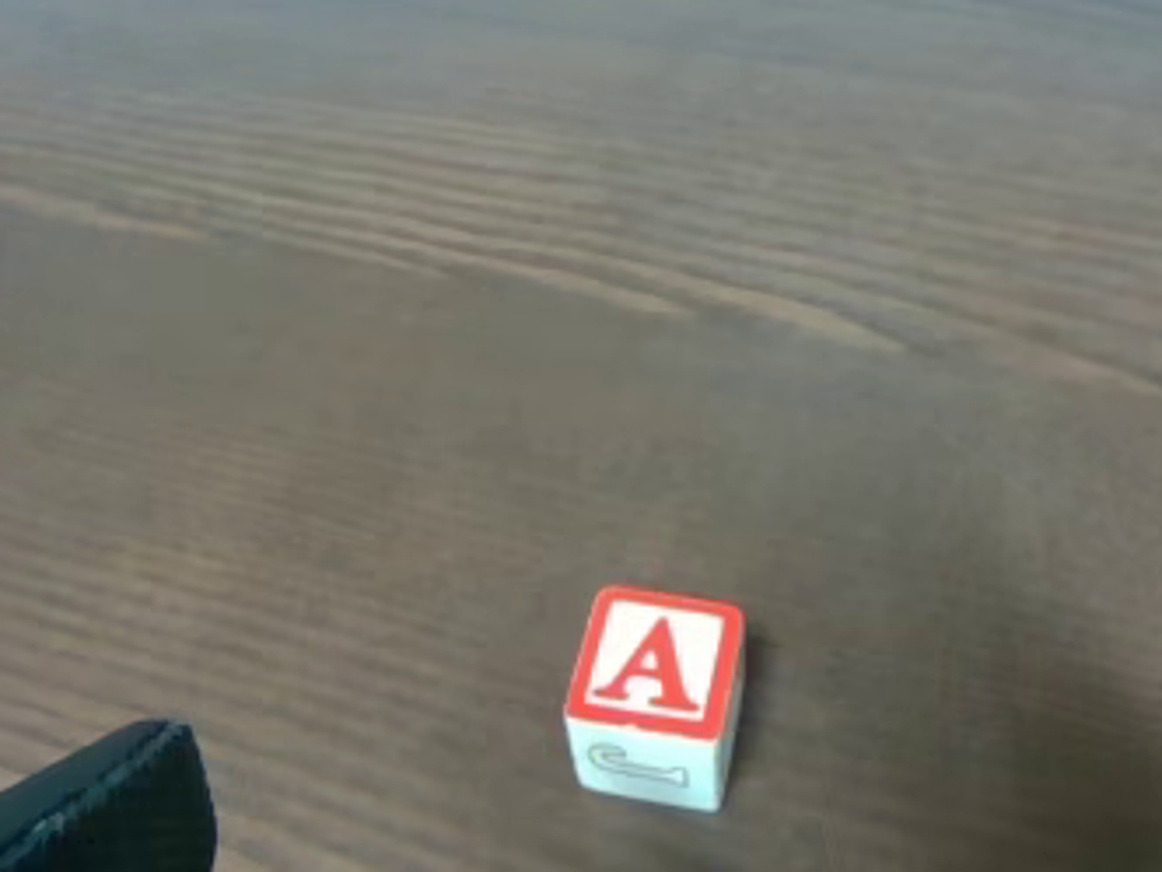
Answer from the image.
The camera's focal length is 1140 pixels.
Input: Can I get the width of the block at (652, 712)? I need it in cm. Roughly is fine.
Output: 3 cm.
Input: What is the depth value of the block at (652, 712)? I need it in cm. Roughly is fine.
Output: 21 cm.
